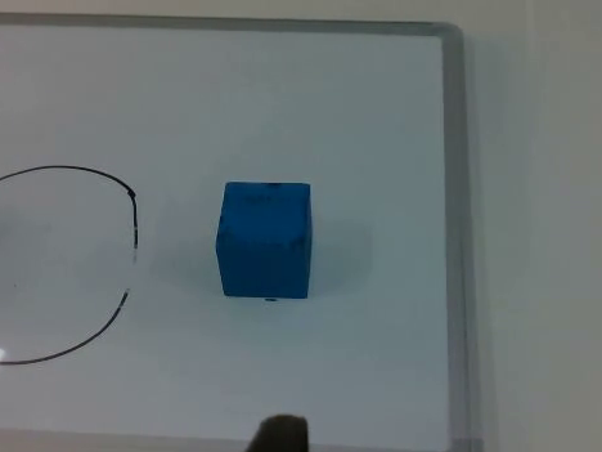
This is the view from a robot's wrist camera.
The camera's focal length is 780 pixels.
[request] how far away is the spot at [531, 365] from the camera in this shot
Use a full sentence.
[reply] From where the picture was taken, the spot at [531, 365] is about 42.9 cm away.
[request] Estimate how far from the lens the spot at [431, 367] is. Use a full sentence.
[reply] Along the camera's viewing axis, the spot at [431, 367] is 42.7 cm out.
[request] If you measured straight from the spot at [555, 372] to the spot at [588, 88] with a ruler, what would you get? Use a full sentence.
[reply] The vector from the spot at [555, 372] to the spot at [588, 88] has a length of 25.4 cm.
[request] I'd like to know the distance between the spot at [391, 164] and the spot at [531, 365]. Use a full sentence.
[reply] distance from the spot at [391, 164] to the spot at [531, 365] is roughly 17.4 cm
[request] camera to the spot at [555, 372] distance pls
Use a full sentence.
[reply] Measured from the camera, the spot at [555, 372] is 42.5 cm away.
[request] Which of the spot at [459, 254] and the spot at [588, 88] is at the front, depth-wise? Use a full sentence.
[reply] Between the spot at [459, 254] and the spot at [588, 88], the one more in the foreground is the spot at [459, 254].
